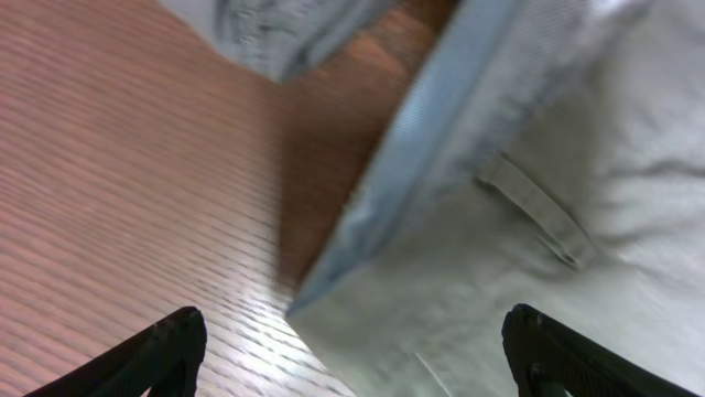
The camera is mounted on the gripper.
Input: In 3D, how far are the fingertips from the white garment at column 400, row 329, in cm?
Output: 4.8 centimeters
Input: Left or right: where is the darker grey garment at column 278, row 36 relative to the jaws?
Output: left
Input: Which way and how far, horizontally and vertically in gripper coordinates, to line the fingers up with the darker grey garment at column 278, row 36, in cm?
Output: 2.3 centimeters left, then 6.9 centimeters up
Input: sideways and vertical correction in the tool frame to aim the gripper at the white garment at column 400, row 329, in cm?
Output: 1.8 centimeters right, then 3.3 centimeters down
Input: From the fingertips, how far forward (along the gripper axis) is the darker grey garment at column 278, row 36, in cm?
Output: 5.1 centimeters
